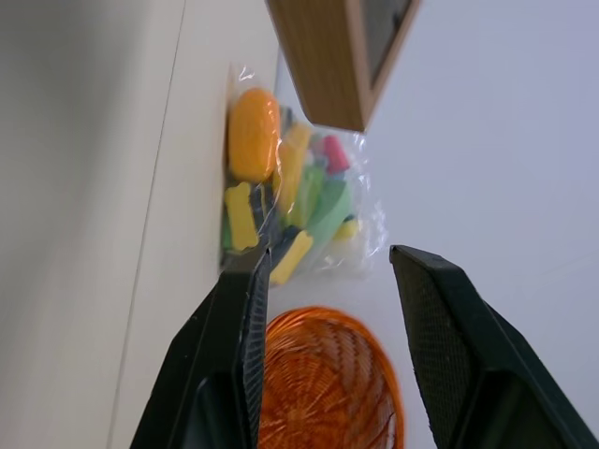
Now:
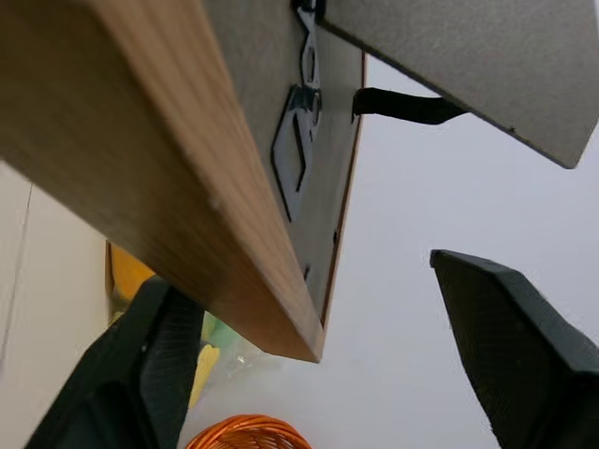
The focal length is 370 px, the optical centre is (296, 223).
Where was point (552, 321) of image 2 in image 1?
on the gripper
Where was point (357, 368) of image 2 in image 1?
hidden
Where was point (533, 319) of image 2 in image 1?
on the gripper
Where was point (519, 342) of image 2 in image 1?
on the gripper
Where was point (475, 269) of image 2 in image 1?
on the gripper
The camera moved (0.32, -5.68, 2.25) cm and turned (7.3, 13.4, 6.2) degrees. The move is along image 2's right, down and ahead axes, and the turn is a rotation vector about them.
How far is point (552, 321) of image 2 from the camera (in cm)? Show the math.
In image 1: it moves with the camera, so can't triangulate
Depth by eye ≈ 6.5 cm
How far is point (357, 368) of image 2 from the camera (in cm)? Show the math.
In image 1: hidden, so can't triangulate
Depth by eye ≈ 57.1 cm
